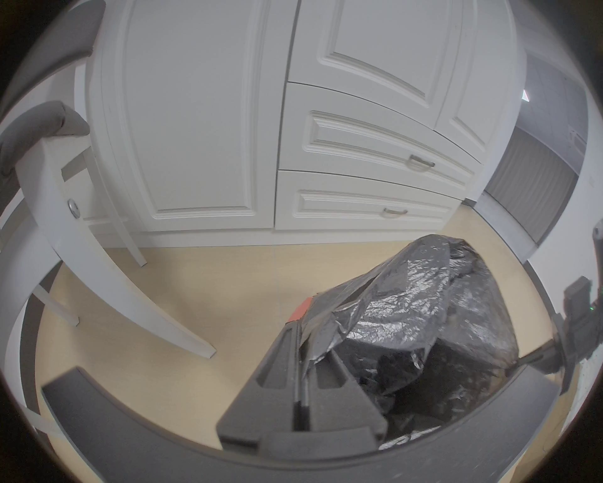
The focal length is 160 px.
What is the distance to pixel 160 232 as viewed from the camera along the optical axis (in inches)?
15.92

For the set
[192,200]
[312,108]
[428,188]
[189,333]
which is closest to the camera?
[189,333]

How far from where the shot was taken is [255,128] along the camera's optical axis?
27.5cm

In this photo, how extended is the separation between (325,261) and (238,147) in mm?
408

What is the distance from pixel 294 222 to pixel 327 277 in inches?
7.54

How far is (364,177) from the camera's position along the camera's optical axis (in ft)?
1.30

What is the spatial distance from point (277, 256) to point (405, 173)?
0.47m

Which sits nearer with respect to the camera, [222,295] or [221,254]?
[222,295]

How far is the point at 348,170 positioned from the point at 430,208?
424 mm

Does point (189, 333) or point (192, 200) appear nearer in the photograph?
point (189, 333)

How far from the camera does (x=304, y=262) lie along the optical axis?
51.3 centimetres

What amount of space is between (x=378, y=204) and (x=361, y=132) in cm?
23.6

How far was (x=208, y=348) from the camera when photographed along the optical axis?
261mm

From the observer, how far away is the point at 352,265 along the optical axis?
53.2cm

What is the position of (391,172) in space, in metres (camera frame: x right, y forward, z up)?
(0.252, 0.397, 0.193)

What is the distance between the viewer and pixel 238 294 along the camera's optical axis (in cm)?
40.3

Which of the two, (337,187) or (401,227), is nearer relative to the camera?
(337,187)

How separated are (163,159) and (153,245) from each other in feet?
1.07

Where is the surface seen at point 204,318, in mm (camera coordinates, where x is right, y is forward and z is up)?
(-235, 340, -187)

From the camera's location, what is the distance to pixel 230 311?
14.43 inches

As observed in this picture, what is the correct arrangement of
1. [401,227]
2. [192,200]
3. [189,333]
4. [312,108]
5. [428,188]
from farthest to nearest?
1. [401,227]
2. [428,188]
3. [192,200]
4. [312,108]
5. [189,333]

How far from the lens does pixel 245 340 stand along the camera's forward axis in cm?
32.4

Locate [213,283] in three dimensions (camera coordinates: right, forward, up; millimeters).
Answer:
(-242, 410, -116)
